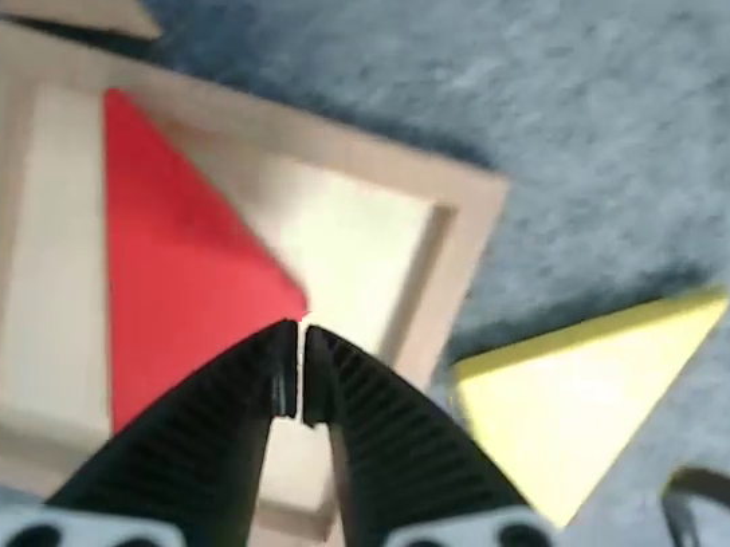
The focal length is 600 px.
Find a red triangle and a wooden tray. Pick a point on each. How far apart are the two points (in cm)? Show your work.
Red triangle: pixel (196, 284), depth ≈ 15.1 cm
Wooden tray: pixel (379, 224), depth ≈ 14.8 cm
Difference across the image ≈ 4.8 cm
Depth difference = 15.1 - 14.8 = 0.3 cm
Distance = √(difference across the image² + depth difference²) = √(4.8² + 0.3²) = 4.8 cm
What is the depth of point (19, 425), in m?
0.171
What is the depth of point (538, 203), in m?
0.149
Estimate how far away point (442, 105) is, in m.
0.142
